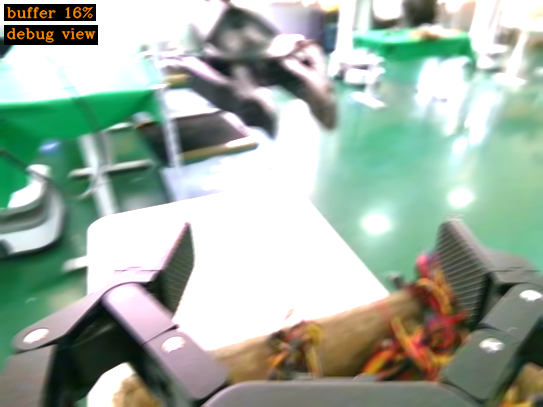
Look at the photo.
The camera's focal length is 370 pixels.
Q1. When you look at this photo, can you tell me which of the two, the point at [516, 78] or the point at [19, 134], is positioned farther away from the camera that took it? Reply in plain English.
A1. The point at [516, 78], by depth.

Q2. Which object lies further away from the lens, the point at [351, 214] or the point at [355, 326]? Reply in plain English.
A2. The point at [351, 214], it's more distant.

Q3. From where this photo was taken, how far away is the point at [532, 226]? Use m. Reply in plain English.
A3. Roughly 2.09 metres from the viewpoint.

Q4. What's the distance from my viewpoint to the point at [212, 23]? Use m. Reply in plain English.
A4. Roughly 0.36 metres from the viewpoint.

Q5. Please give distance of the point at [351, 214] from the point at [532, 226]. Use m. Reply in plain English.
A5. Approximately 1.07 metres.

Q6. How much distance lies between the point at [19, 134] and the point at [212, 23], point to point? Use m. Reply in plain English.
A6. Roughly 1.24 metres.

